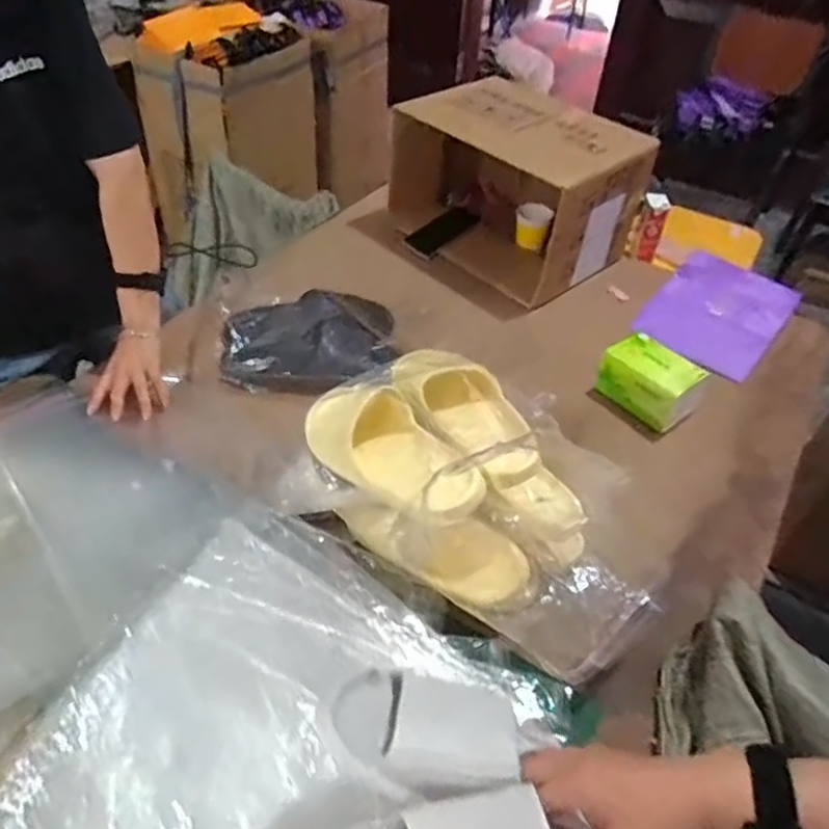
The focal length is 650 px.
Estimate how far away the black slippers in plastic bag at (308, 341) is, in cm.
101.9
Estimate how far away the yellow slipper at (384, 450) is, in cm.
69.8
